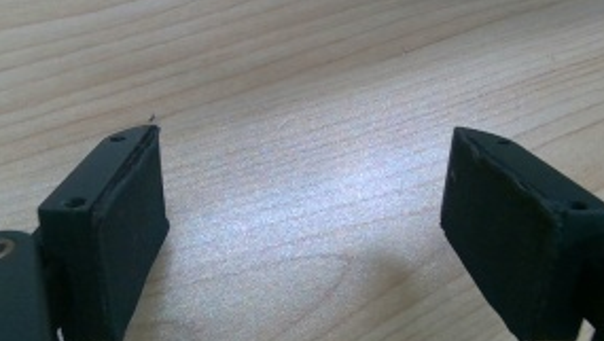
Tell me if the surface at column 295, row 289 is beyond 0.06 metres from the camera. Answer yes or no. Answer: Yes.
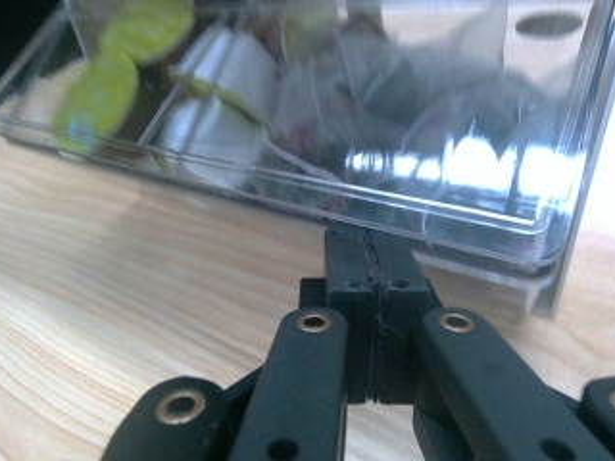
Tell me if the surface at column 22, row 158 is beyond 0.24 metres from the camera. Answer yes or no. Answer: Yes.
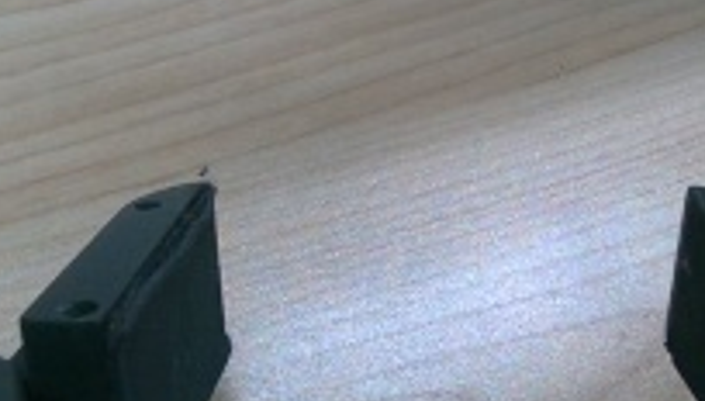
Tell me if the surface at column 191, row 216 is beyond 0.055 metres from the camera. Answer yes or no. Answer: Yes.
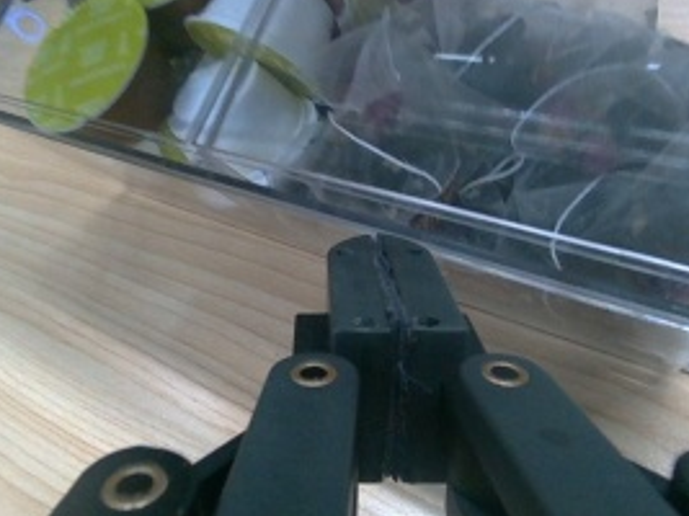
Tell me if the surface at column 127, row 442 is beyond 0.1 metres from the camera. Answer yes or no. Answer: Yes.
